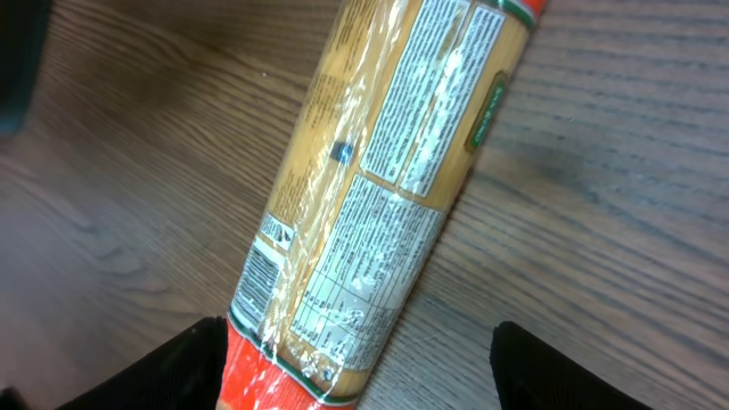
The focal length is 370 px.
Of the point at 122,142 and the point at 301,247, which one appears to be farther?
the point at 122,142

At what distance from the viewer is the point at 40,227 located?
12.92 inches

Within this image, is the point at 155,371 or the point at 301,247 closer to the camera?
the point at 155,371

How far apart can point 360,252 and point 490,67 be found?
0.293 feet

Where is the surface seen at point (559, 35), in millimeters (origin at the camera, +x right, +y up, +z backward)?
(82, 70, -152)

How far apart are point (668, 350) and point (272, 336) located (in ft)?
0.53

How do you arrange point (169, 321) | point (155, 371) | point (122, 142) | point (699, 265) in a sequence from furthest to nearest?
point (122, 142), point (169, 321), point (699, 265), point (155, 371)

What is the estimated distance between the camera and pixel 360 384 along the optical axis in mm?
173

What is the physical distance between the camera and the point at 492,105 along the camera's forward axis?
14.7 centimetres

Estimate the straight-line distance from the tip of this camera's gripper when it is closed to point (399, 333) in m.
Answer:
0.09

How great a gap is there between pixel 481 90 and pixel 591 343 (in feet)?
0.36

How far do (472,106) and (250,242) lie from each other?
0.15 m

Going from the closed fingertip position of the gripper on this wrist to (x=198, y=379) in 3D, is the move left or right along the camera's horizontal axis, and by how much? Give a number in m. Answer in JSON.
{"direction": "left", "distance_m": 0.036}

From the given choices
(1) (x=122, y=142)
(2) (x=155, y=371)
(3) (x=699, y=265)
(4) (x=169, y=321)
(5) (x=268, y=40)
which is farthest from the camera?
(1) (x=122, y=142)

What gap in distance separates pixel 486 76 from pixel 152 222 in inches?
9.43

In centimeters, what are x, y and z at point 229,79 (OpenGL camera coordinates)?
(-8.3, 7.8, -23.1)

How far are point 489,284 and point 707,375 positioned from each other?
7.9cm

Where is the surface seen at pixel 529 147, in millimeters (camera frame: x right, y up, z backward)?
(71, 24, -157)

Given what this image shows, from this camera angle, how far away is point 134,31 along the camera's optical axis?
271mm

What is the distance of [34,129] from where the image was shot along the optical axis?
13.08 inches

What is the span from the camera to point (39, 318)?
1.074 feet

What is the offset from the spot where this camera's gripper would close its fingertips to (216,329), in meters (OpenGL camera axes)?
(-0.035, 0.004, 0.004)

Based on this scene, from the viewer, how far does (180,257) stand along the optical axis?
24.9 centimetres

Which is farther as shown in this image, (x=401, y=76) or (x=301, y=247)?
(x=301, y=247)

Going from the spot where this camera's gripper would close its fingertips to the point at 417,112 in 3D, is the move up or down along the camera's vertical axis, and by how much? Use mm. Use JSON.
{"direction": "up", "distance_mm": 71}

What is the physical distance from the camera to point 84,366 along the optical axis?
0.976ft

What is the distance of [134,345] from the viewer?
0.884ft
